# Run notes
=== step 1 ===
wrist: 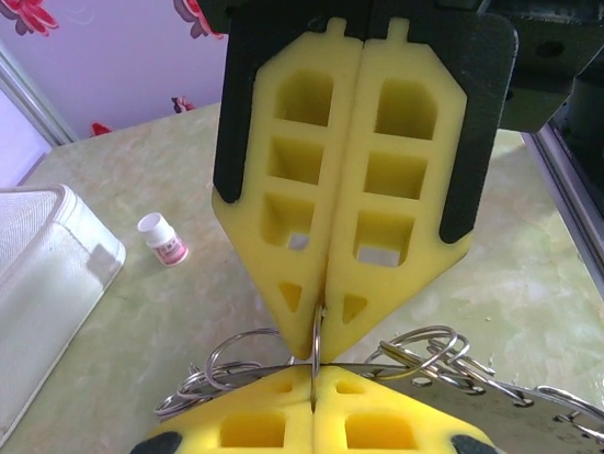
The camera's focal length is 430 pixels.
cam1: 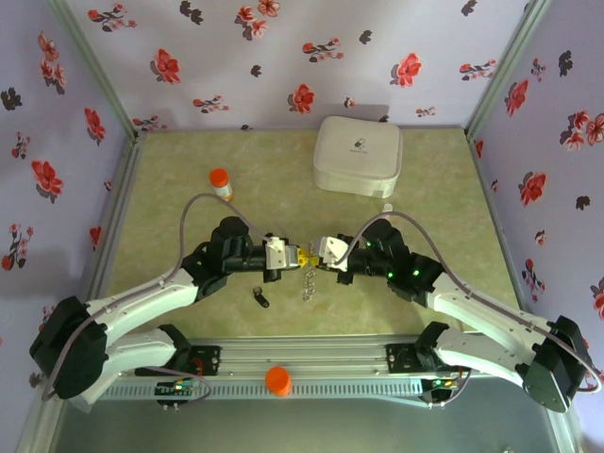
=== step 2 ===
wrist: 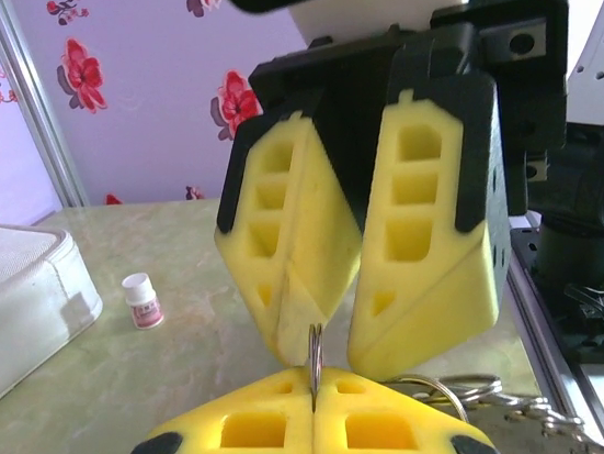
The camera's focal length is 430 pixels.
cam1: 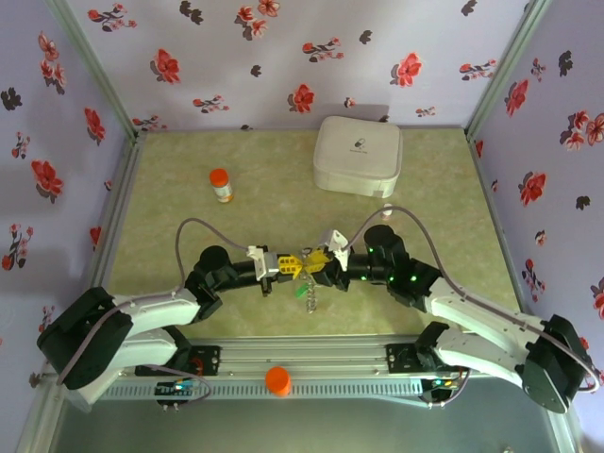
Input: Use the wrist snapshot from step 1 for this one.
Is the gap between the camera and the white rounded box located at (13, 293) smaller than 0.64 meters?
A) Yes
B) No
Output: A
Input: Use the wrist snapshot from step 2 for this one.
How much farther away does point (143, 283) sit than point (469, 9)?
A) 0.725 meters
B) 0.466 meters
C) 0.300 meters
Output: C
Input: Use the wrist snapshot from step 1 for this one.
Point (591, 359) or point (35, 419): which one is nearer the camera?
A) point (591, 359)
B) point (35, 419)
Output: A
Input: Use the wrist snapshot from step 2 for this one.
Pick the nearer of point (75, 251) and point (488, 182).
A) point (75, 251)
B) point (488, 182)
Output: B
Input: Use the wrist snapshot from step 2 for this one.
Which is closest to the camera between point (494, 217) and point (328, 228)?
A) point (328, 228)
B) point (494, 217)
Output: B
